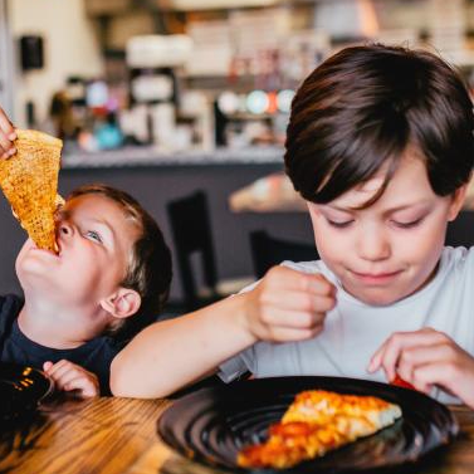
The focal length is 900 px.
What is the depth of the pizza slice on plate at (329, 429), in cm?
105.1
